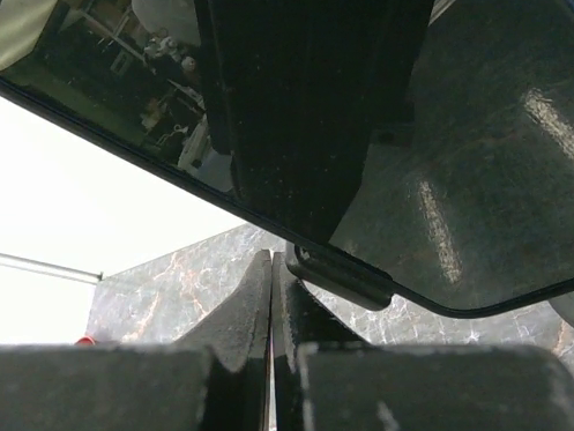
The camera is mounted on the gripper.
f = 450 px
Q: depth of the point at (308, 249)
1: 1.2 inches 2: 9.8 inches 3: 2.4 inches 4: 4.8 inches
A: 4
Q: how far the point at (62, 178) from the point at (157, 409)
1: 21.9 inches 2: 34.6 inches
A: 1
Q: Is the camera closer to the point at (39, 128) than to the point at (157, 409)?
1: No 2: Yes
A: 1
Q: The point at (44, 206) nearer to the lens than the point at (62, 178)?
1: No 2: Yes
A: 1
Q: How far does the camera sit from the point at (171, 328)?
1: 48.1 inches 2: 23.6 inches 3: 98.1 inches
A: 2
